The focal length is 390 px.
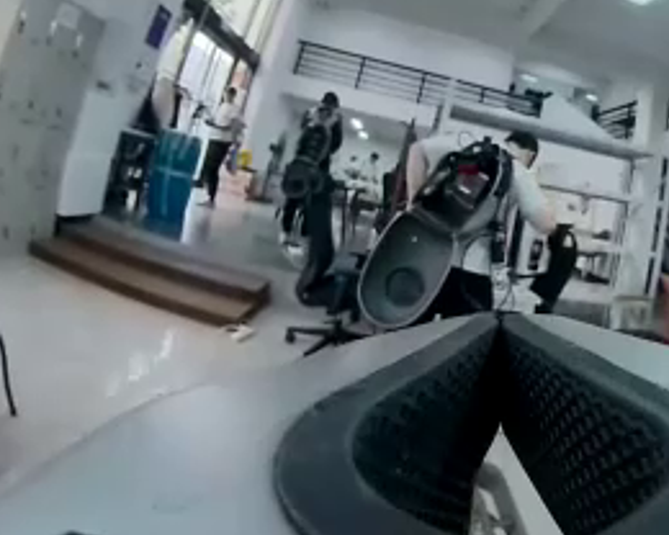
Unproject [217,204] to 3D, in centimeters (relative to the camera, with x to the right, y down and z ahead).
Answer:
(-152.6, -75.1, 527.3)

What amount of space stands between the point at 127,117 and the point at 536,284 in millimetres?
4206

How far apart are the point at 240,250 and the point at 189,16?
314.3cm

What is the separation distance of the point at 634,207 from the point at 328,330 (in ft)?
8.792

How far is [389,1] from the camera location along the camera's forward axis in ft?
8.792

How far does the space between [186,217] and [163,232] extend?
2.426 feet

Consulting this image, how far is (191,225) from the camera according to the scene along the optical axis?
408.6 cm

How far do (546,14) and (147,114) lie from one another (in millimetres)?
4208

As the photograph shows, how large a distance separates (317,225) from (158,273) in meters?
1.329

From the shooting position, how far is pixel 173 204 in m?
4.009

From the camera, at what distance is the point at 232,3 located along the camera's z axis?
4603 mm

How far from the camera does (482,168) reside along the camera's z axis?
1414 mm

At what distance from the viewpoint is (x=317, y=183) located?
239.3 centimetres

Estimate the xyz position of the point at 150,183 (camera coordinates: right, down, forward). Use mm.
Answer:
(-1843, -717, 3950)

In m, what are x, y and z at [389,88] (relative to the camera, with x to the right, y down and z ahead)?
(0.639, -2.353, 4.843)

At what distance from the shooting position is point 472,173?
143.3 cm

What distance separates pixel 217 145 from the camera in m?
5.003

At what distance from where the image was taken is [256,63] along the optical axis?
16.549 ft
